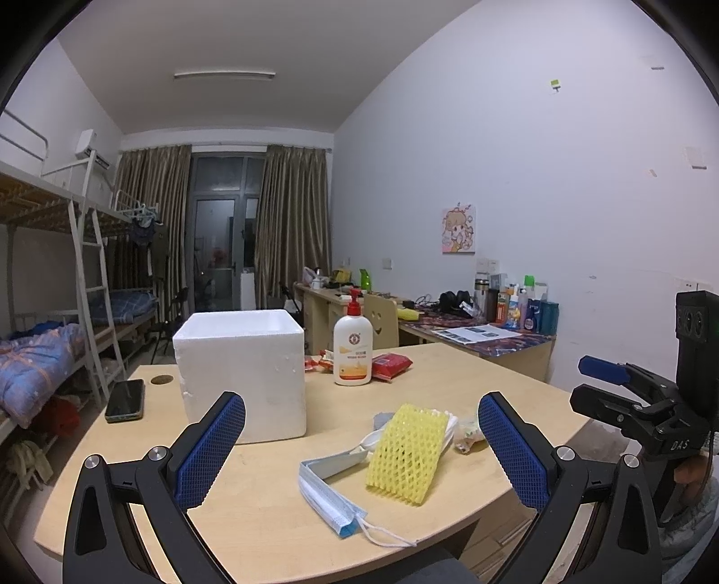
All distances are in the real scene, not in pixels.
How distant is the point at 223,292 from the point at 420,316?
124.84 inches

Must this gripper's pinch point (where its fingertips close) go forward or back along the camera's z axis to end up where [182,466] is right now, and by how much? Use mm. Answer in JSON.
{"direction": "back", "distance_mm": 71}

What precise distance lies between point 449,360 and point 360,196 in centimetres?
263.4

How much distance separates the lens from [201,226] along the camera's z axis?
331.0cm

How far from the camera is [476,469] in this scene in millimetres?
294

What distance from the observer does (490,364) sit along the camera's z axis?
69.8 centimetres

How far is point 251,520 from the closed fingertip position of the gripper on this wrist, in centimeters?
22.0

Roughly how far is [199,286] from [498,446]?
410.2cm

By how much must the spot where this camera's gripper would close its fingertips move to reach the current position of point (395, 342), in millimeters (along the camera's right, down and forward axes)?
(151, 98, 1084)

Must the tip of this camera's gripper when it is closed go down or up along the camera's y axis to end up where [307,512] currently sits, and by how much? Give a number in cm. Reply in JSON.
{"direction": "down", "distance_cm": 17.3}

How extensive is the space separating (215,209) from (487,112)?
3.56 meters

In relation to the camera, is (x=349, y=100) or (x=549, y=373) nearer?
(x=549, y=373)

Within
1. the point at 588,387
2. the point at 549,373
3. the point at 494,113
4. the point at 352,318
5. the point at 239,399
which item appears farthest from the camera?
the point at 494,113

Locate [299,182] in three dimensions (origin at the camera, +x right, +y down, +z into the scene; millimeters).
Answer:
(-897, -1867, 3601)

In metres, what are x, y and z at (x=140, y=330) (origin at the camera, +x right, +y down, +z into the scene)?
(-2.617, 0.217, 2.503)

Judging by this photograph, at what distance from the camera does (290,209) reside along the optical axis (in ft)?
11.88

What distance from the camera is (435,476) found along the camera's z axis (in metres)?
0.29

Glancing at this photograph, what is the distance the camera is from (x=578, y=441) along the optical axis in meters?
0.35

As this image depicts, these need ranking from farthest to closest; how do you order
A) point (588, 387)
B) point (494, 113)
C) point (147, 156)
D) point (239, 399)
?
point (147, 156)
point (494, 113)
point (588, 387)
point (239, 399)

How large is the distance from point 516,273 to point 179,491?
148.6cm

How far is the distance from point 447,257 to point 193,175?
3.60 m

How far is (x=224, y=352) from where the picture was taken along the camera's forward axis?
306 mm

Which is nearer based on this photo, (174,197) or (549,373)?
(549,373)

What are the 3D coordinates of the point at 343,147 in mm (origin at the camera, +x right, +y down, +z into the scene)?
(-255, -2296, 3349)

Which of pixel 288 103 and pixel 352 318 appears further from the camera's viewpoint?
pixel 288 103

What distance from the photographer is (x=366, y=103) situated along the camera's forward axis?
267.6cm

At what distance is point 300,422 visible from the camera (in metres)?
0.36
